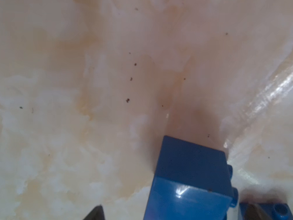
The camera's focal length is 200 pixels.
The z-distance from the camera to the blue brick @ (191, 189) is 9 centimeters.
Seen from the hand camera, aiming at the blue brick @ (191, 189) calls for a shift up.
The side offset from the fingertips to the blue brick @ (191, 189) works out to 1 centimeter to the right.
